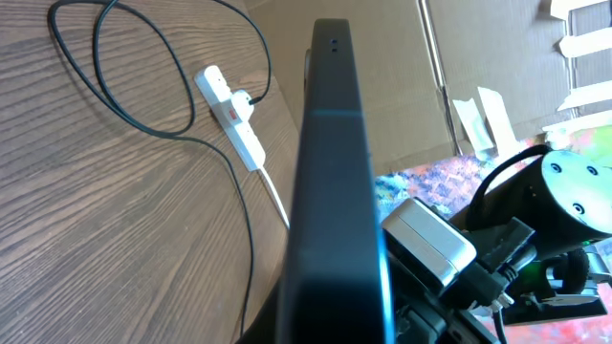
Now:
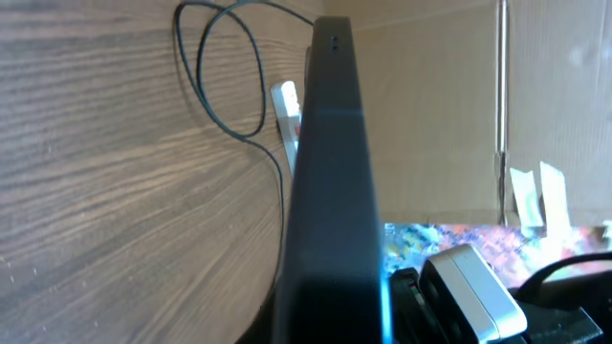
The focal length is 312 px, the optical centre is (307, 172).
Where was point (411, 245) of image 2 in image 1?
[382, 196]
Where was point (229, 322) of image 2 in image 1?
[212, 321]
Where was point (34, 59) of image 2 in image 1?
out of view
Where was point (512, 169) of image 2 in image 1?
[454, 101]
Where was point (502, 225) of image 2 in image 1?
[458, 155]
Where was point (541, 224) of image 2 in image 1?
[492, 145]
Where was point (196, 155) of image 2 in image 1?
[123, 165]
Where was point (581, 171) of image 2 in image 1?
[515, 86]
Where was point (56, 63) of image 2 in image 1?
out of view
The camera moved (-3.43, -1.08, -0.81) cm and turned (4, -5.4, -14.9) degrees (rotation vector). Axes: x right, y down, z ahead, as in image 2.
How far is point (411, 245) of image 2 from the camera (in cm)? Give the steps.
In image 1: (382, 196)
Lens distortion: small
Without the rotation = (382, 196) rotated by (-4, 5.4, 14.9) degrees = (403, 242)
Parallax in x = 403 - 411 = -8 px, too small to triangulate
Estimated depth: about 102.3 cm
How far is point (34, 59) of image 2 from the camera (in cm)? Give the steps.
In image 1: out of view, so can't triangulate
Estimated depth: about 22.7 cm
